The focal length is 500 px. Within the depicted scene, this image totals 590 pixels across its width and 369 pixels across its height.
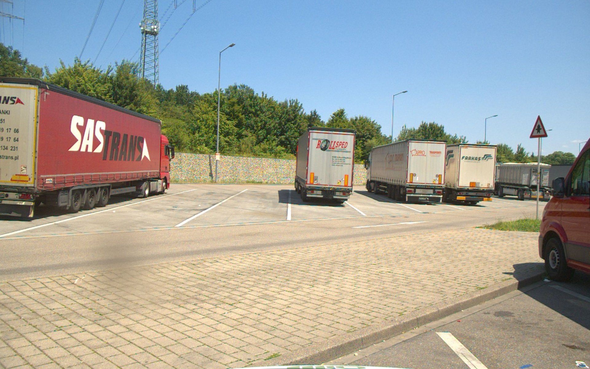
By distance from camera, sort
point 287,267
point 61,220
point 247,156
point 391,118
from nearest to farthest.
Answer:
point 287,267 → point 61,220 → point 247,156 → point 391,118

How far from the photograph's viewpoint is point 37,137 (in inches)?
573

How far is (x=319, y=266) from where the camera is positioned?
26.5 feet

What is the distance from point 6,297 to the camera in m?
5.57

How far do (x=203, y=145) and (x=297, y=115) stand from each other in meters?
15.0

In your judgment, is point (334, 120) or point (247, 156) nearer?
point (247, 156)

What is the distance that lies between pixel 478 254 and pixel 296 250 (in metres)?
3.63

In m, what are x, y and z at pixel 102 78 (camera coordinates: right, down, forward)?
(-17.45, -8.62, 43.79)

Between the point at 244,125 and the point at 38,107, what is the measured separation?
42.1 metres

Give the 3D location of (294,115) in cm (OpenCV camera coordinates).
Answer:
(-64, -772, 6129)

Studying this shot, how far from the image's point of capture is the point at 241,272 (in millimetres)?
7540

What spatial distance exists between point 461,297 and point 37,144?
1306 centimetres

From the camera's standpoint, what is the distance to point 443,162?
3214cm

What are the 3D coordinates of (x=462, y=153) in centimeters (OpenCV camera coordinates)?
(1088, -178, 3311)

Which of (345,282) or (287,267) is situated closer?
(345,282)

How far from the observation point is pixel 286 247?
9886mm

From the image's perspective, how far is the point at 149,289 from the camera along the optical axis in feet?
20.0

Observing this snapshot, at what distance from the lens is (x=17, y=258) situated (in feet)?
29.6

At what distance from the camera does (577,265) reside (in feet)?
24.9

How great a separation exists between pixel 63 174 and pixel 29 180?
5.72ft

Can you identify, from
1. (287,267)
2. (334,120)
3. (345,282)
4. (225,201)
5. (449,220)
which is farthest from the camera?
(334,120)

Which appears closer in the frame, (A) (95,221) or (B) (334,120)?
(A) (95,221)

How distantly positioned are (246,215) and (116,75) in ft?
102
